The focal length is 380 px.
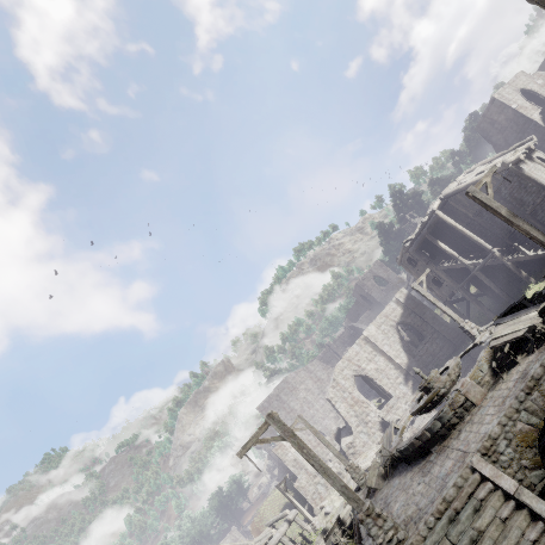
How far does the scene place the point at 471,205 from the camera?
28670mm

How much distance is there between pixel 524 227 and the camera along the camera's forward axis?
38.7 ft

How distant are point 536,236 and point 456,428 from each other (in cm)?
692

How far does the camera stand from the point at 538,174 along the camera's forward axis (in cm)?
2490

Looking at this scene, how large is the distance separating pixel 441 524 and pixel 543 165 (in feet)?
88.9

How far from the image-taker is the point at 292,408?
5388 cm

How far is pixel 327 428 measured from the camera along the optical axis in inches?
2053

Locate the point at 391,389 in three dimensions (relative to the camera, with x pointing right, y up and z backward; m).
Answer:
(11.31, -10.96, -34.15)

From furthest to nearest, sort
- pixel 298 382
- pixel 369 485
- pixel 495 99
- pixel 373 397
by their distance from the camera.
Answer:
pixel 298 382 → pixel 373 397 → pixel 495 99 → pixel 369 485

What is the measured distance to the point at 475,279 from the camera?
31.3 meters

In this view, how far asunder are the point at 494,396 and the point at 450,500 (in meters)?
3.94

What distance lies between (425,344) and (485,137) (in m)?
22.9

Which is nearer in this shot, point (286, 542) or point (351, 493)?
point (351, 493)

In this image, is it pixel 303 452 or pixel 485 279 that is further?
pixel 485 279

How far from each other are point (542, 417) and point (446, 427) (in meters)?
3.74

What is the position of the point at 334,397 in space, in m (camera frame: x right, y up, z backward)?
(6.01, -11.75, -34.74)

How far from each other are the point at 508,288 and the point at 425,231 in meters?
8.29

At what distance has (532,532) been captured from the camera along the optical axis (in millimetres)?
7282

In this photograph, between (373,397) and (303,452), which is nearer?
(303,452)

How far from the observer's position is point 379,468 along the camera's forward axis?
16.5 m

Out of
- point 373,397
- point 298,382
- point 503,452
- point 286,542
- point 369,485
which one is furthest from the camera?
point 298,382

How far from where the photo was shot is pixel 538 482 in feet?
28.0

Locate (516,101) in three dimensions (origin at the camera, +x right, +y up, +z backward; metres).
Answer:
(23.92, 16.50, -35.09)
